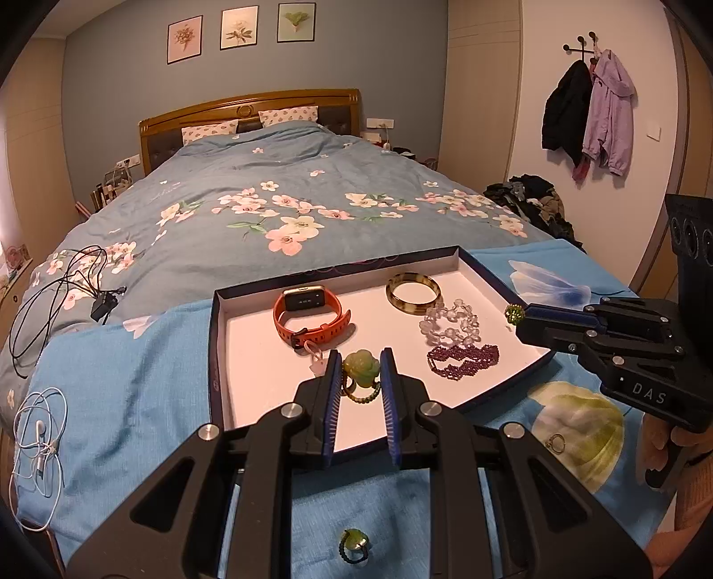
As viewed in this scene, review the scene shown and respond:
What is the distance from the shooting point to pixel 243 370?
0.704ft

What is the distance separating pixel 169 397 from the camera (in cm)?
18.0

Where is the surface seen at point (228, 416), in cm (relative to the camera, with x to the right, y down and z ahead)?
(-9.8, 9.7, 17.3)

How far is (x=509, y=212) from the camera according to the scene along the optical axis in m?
0.809

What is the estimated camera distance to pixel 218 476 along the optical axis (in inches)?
2.11

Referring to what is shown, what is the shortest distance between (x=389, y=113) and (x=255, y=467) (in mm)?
2559

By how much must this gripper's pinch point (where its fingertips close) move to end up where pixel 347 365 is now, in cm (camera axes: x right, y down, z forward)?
(-0.5, 0.0, -1.2)

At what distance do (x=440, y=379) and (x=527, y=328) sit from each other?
0.313 feet

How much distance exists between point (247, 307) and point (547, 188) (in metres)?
1.767

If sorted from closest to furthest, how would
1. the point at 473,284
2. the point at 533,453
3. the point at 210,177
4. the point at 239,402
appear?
the point at 533,453 → the point at 239,402 → the point at 473,284 → the point at 210,177

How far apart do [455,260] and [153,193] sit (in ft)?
3.842

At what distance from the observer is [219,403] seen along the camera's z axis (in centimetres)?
16.5

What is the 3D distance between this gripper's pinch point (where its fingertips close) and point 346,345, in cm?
11.5

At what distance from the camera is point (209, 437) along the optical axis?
6.3 centimetres

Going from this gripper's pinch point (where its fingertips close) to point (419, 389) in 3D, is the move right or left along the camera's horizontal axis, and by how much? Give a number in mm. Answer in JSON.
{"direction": "right", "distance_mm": 22}

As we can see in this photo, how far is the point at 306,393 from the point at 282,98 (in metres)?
2.215

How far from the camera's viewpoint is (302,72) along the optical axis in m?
1.625

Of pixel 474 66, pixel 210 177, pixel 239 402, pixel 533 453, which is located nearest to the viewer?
pixel 533 453

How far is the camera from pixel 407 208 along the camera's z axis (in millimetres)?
760

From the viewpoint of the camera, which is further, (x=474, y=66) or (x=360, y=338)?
(x=474, y=66)

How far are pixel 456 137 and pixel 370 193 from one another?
1799 mm

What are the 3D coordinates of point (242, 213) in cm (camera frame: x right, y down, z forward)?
(-26.0, -16.5, 55.5)

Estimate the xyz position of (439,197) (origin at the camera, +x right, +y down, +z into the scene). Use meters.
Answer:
(0.272, -0.307, 0.869)

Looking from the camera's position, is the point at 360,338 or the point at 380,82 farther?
the point at 380,82

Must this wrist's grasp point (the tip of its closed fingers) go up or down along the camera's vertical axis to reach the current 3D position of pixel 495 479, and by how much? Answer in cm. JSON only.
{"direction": "down", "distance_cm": 2.1}

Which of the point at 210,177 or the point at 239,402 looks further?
the point at 210,177

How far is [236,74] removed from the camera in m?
1.462
